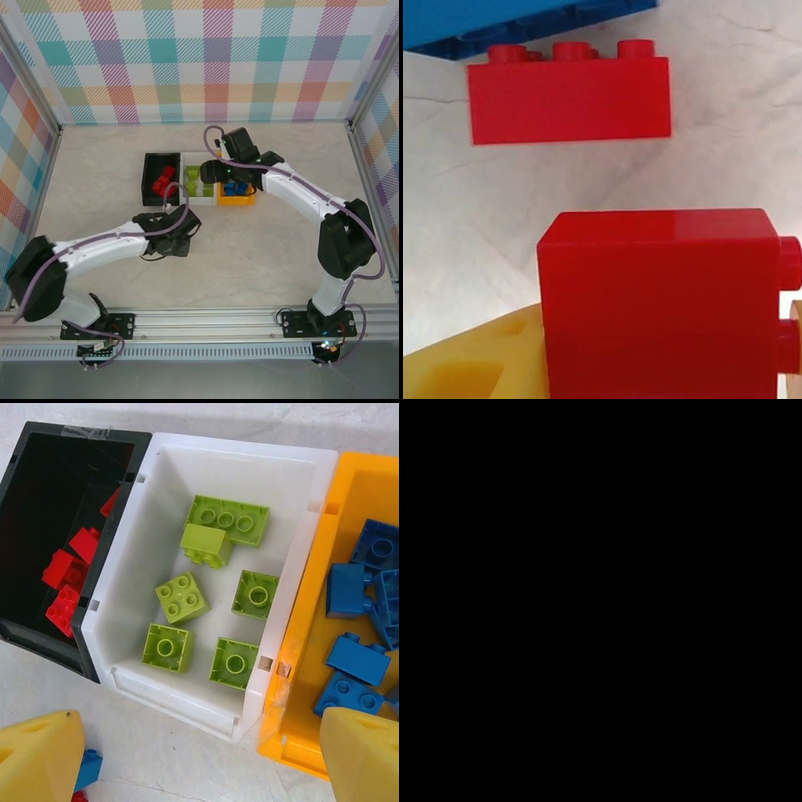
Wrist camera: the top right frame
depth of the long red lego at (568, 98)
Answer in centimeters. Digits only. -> 11.5
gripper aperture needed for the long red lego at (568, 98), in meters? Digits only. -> 0.024
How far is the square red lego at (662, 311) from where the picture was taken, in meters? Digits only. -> 0.077
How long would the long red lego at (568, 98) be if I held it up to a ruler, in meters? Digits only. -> 0.047
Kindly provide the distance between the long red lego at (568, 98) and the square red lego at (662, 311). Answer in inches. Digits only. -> 2.3
